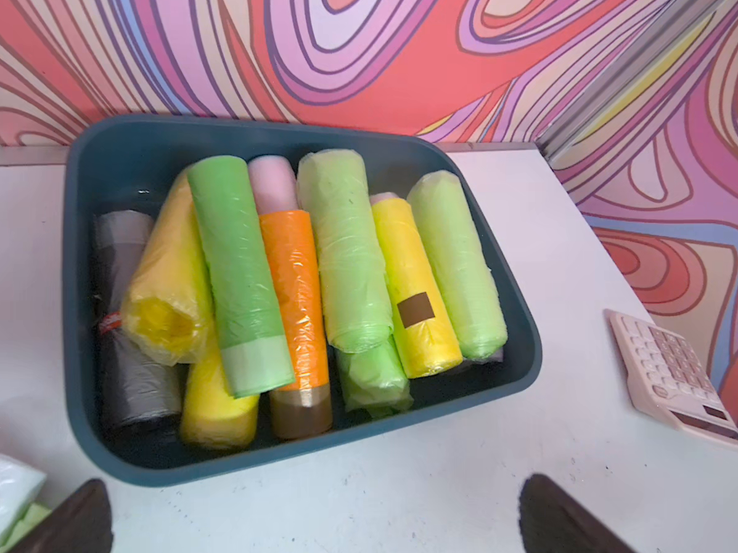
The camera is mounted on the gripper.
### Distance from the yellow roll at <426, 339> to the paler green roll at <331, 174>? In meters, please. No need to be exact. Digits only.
0.14

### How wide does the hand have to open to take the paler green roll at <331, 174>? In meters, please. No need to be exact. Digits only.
0.05

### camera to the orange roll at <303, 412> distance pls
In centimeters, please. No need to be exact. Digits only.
28

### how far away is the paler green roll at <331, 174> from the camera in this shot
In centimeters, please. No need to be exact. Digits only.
33

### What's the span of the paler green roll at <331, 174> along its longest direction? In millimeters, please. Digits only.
150

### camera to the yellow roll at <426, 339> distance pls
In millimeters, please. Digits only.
297

